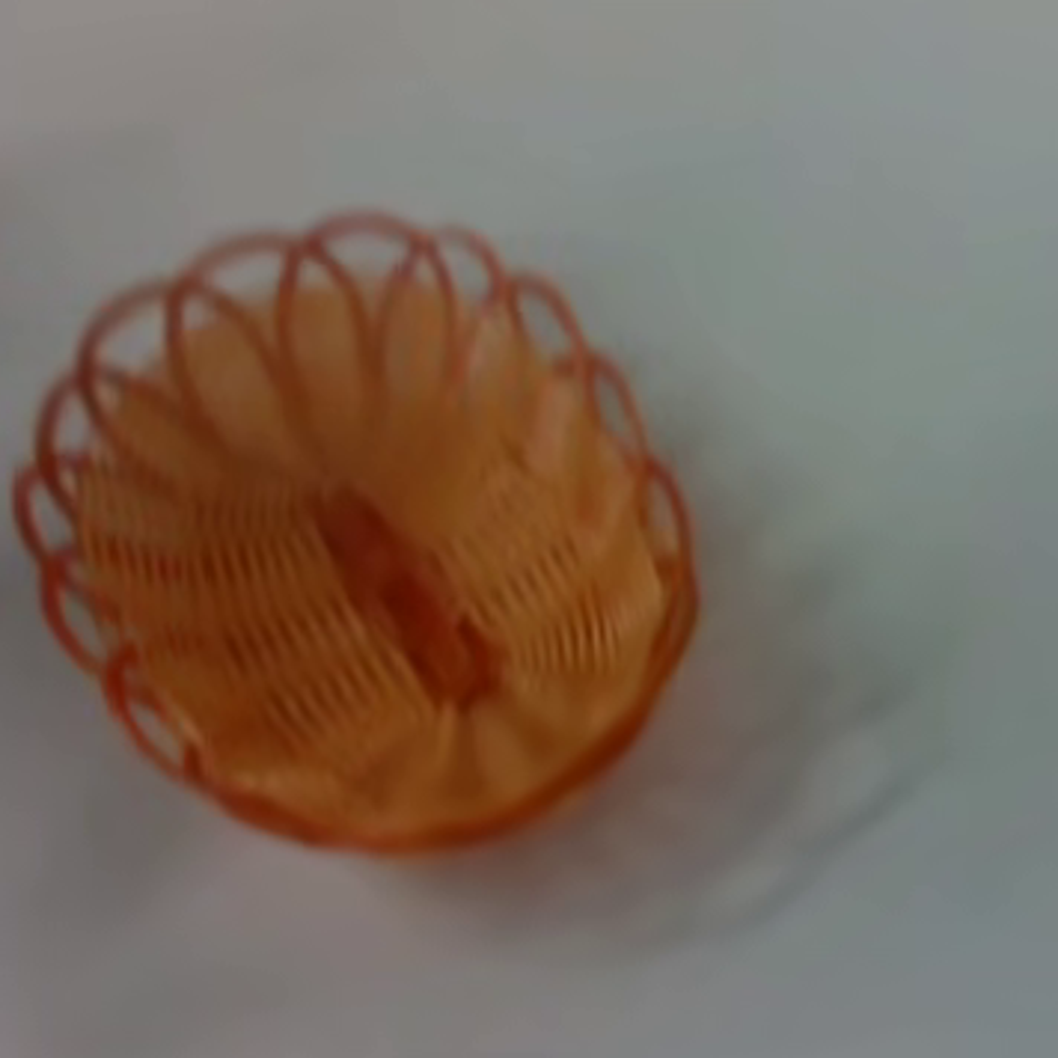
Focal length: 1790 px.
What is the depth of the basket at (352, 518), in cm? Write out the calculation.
True size: about 13.7 cm
Edge pixels: (94, 673), (631, 405)
Apparent size = sqrt((631 - 94)^2 + (673 - 405)^2) = 600 px
Distance from the camera = focal length * true size / apparent size = 1790 * 13.7 / 600 = 40.9 cm
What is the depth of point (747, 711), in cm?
38.3
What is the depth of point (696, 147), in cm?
49.1
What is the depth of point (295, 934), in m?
0.368
